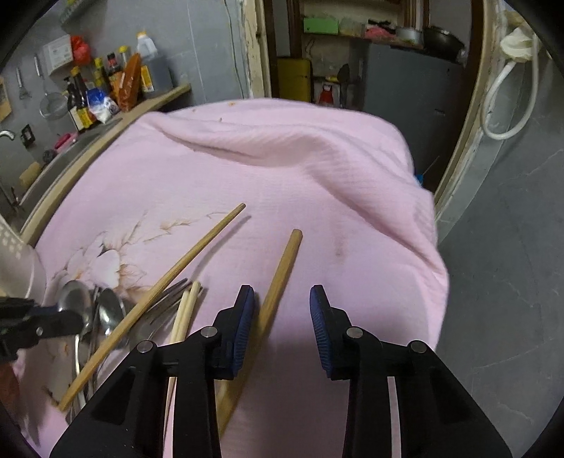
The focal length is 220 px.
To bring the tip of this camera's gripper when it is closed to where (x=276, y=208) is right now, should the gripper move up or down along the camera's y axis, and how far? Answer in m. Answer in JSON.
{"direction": "up", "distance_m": 0.057}

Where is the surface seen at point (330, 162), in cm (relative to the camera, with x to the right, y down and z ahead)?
(3.9, -5.6, 15.9)

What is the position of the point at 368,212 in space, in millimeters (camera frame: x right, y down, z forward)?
(62, -16, 144)

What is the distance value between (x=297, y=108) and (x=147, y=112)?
44.8 centimetres

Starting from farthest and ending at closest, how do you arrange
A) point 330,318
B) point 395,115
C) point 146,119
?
point 395,115 > point 146,119 > point 330,318

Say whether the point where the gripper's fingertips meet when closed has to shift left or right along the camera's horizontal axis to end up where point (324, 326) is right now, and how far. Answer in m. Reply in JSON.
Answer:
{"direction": "right", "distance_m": 0.018}

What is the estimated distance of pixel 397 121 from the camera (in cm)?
80.8

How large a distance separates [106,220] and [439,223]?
3.411 feet

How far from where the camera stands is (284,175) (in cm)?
18.7

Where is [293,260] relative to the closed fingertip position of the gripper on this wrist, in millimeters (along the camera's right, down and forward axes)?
(8, -21, 8)

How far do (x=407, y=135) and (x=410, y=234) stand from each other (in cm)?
102.4

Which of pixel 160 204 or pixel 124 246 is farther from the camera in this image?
pixel 160 204

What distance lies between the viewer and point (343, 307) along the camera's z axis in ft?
0.38

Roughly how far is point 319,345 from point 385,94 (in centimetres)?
101.2

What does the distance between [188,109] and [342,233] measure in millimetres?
322

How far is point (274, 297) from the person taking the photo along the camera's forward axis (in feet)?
0.40

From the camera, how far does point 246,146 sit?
0.620 ft

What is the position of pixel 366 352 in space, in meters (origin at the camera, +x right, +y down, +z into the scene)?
(0.031, 0.042, 0.065)

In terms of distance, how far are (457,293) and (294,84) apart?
5.104ft

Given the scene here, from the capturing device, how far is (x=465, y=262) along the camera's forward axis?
23.85 inches

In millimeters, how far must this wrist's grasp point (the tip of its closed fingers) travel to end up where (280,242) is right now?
37

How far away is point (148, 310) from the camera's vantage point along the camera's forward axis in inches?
4.60

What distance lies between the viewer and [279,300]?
12.4 centimetres

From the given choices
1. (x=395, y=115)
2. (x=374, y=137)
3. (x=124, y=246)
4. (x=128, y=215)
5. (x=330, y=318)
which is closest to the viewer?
(x=330, y=318)

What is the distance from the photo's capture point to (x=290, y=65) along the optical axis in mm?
1139

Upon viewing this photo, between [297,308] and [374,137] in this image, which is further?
[374,137]

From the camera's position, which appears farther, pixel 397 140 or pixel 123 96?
pixel 123 96
